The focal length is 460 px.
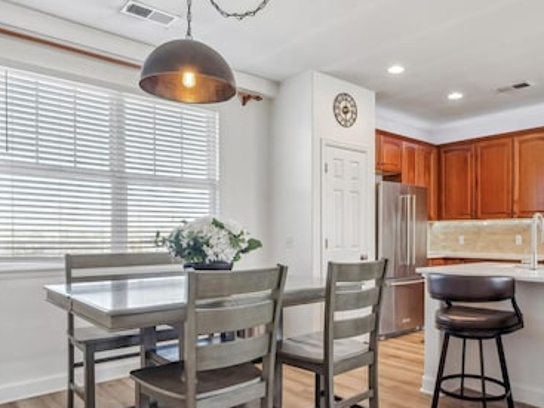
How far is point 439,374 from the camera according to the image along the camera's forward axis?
267 cm

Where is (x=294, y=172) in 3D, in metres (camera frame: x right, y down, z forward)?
(0.22, -0.29, 4.31)

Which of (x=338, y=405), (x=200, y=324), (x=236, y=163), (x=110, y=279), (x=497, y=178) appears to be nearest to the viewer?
(x=200, y=324)

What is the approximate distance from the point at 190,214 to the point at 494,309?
2566 millimetres

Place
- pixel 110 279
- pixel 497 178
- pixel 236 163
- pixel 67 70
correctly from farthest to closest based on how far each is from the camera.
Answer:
pixel 497 178
pixel 236 163
pixel 67 70
pixel 110 279

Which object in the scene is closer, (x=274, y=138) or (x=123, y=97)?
(x=123, y=97)

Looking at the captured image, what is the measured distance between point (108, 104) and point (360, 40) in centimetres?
201

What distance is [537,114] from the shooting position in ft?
16.8

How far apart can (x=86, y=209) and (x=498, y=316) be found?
2952 millimetres

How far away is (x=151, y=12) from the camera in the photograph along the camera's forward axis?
10.6 feet

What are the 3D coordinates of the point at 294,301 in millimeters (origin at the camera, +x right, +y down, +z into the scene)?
(111, 463, 2129)

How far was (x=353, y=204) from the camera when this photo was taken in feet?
14.8

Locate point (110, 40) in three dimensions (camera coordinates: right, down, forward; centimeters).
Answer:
(-118, -121, 364)

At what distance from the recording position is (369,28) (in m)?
3.33

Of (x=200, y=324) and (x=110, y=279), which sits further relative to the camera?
(x=110, y=279)

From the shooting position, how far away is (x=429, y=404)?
110 inches

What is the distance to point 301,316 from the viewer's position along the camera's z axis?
4251mm

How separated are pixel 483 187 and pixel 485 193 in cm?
8

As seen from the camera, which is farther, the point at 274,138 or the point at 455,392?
the point at 274,138

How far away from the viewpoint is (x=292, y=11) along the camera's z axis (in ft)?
10.2

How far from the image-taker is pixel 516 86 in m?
4.43

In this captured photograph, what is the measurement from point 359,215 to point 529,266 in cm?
181

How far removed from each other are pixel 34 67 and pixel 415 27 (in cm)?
268
